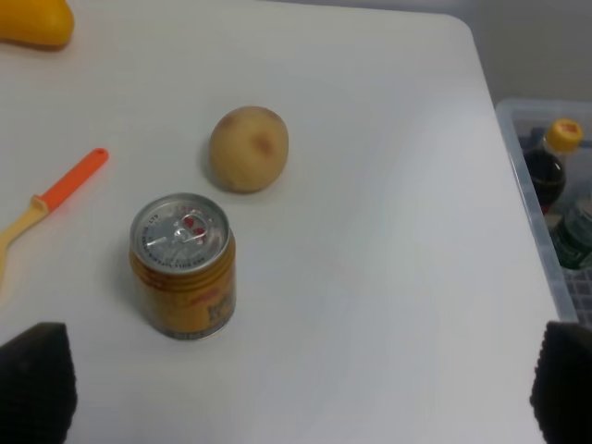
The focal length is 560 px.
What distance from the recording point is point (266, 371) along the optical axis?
0.386 m

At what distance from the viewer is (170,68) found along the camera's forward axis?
1.843ft

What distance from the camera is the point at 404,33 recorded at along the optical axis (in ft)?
2.097

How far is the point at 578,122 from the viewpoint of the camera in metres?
0.606

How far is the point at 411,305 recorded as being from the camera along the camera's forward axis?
430 millimetres

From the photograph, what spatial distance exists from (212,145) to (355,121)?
0.510 ft

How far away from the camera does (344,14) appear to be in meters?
0.648

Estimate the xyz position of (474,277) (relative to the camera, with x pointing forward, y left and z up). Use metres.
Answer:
(0.451, -0.141, -0.043)

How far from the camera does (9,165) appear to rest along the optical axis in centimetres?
46.8

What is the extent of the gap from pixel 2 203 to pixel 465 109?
0.432 metres

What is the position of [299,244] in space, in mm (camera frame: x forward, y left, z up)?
(453, -1, -18)

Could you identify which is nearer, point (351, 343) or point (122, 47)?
point (351, 343)

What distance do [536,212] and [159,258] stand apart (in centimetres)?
33.4

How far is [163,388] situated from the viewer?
371mm

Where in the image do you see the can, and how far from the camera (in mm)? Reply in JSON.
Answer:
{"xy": [183, 264], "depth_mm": 331}

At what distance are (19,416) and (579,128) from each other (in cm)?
58.3

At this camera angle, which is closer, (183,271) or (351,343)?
(183,271)

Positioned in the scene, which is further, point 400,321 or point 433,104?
point 433,104

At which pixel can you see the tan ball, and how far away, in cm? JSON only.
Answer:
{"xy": [249, 149], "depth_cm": 44.6}
